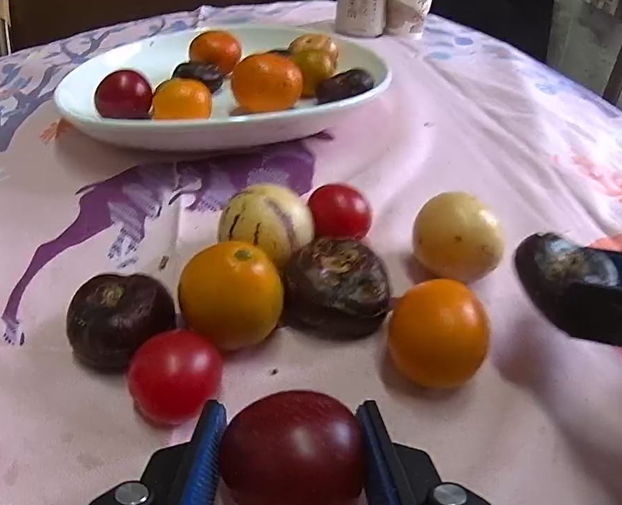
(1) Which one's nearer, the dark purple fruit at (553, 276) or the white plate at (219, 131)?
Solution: dark purple fruit
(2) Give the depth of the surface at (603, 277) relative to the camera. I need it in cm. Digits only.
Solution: 12.7
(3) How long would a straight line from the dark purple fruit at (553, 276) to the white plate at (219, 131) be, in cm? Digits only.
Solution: 17.2
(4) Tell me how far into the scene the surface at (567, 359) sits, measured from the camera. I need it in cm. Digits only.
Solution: 15.3
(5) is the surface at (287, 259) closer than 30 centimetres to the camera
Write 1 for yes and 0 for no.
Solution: 1
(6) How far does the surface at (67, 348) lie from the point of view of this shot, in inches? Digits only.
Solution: 5.7
